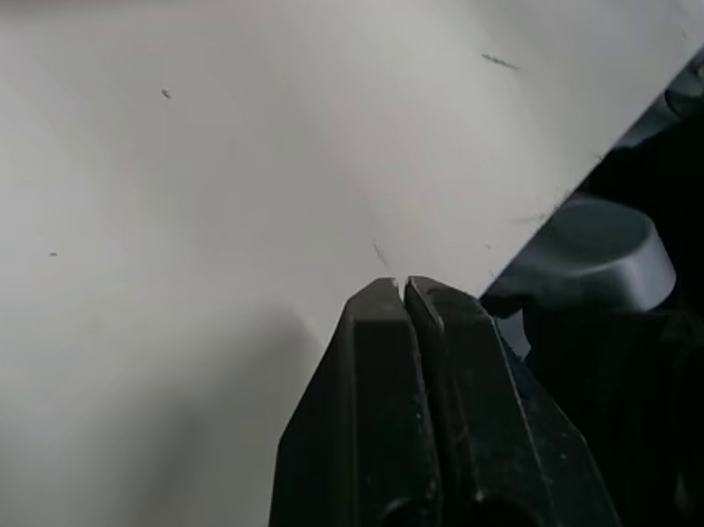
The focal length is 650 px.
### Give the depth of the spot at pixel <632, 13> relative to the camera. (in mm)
250 millimeters.

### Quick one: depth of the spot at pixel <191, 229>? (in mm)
108 millimeters.

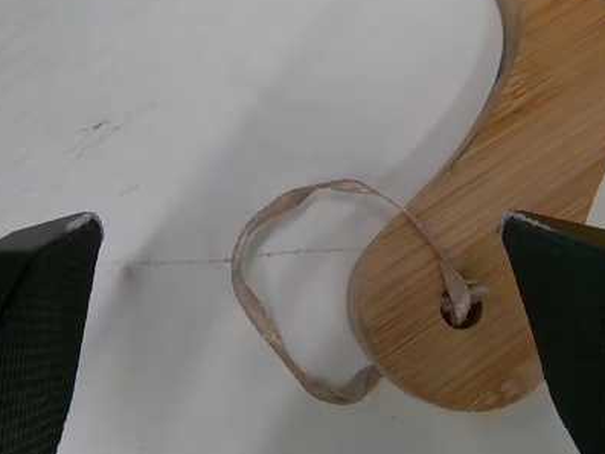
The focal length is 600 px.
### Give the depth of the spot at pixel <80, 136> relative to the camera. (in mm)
134 millimeters.

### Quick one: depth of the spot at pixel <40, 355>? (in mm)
75 millimeters.

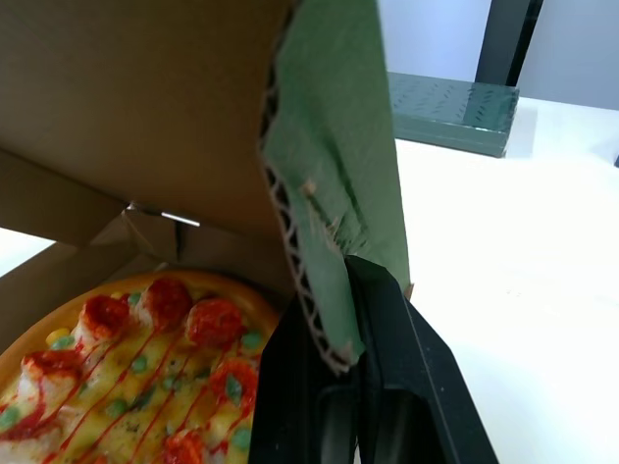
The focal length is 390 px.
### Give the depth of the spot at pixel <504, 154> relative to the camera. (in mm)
408 millimeters.

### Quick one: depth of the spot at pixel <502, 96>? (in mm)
468 millimeters.

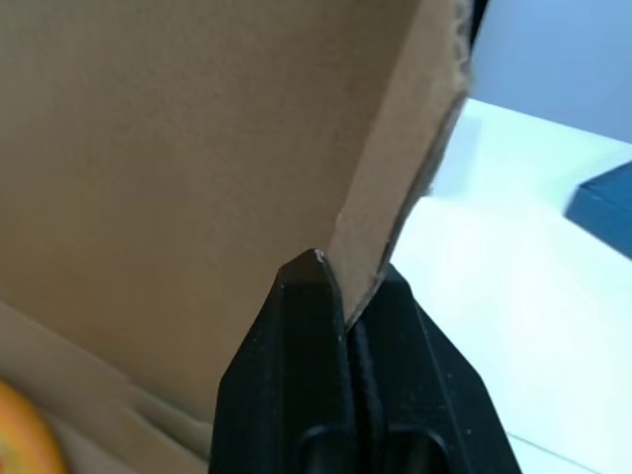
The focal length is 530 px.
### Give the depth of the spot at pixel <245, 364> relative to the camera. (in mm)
69 millimeters.

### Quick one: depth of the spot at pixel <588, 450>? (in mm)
273 millimeters.

